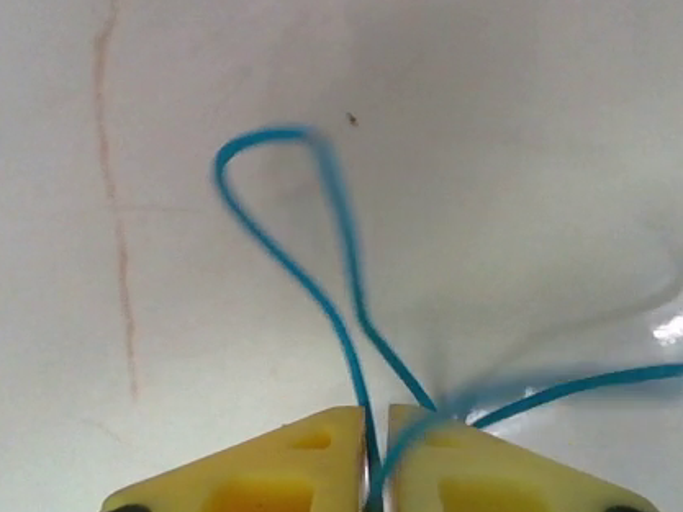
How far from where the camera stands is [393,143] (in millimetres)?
100

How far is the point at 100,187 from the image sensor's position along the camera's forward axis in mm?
110

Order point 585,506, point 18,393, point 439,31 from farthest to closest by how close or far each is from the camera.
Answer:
point 18,393, point 439,31, point 585,506

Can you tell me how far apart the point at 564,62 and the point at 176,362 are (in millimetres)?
82

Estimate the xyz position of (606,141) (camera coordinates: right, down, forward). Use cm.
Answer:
(4.1, -1.8, 9.6)

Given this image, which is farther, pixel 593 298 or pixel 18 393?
pixel 18 393

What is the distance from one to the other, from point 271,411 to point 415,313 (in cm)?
3.2

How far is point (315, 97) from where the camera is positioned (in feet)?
0.329

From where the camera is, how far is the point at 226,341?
0.115m

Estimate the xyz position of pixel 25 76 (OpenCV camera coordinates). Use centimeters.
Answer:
(-5.2, -3.0, 10.6)

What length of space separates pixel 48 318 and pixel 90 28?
0.052 meters

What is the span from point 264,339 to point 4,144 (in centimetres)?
5.5

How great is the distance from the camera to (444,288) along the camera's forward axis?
0.106 metres

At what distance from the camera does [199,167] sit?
10.6 cm

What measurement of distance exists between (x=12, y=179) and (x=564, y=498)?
3.89 inches

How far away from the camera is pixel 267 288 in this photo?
0.111m

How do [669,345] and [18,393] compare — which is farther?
[18,393]

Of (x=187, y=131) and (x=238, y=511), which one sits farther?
(x=187, y=131)

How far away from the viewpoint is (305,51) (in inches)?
3.87

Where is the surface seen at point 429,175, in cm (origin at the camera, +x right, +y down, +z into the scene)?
(1.4, -1.3, 10.1)

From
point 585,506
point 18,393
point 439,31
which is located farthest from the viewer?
point 18,393

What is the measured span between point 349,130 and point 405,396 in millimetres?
47

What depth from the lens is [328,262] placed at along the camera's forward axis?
0.354ft
